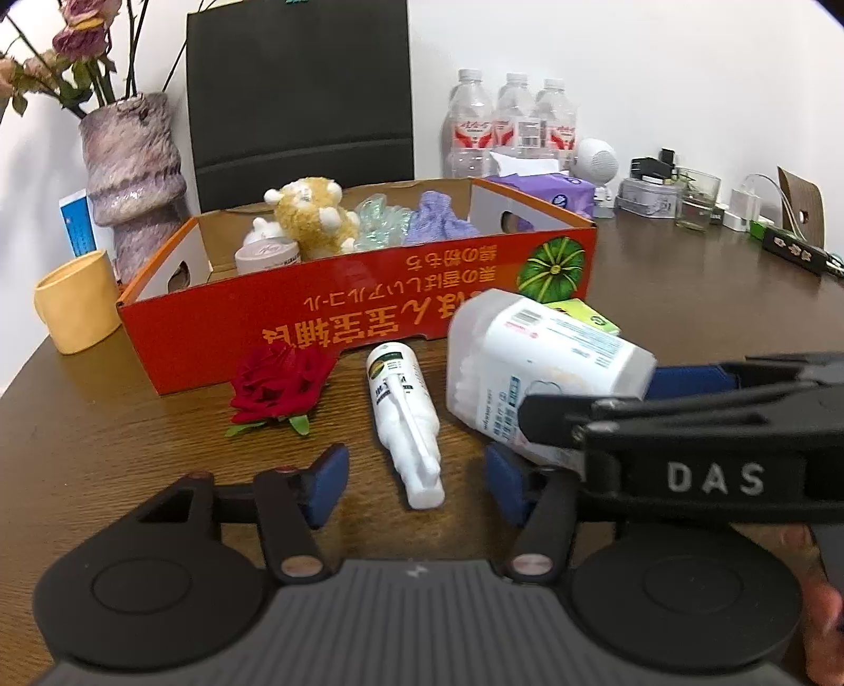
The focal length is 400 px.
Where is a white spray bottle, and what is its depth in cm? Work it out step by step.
Position in the image: (406, 422)
Edges: (378, 437), (437, 415)
Apparent size = √((437 − 378)² + (437 − 415)²) = 63 px
Actual size ≈ 2.7 cm
Distance = focal length × actual size ÷ apparent size = 400 × 2.7 ÷ 63 = 17.1 cm
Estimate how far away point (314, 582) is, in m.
0.055
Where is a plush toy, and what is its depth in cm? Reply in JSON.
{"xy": [312, 211], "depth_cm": 28.2}
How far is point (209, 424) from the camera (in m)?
0.204
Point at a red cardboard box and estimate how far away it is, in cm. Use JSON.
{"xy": [369, 311], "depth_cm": 23.9}
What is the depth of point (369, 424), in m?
0.204
